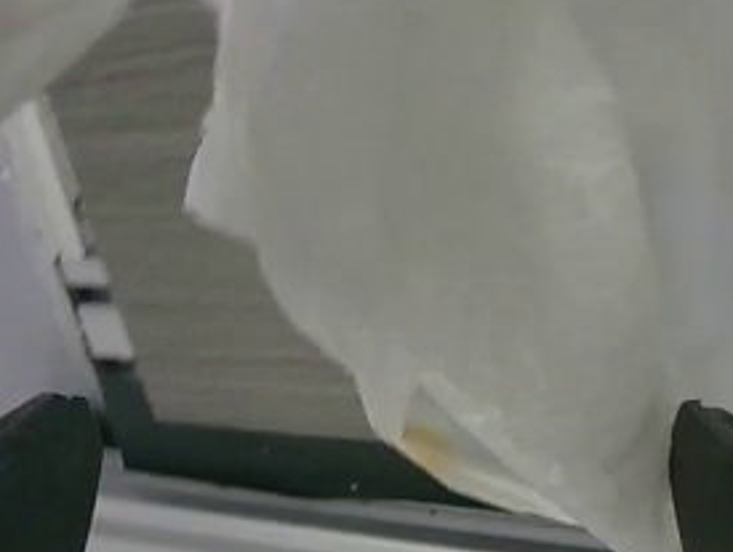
How far are the surface at column 350, row 529 and the surface at column 217, row 524 from each other, in cm? Just the number. 5.4
how far away is the surface at column 387, row 508 from the camera in this shot
(Unit: cm) Just the number. 34.5
So how far is the surface at column 478, row 513 from the surface at column 387, row 508, in cm? Just the number. 3.1
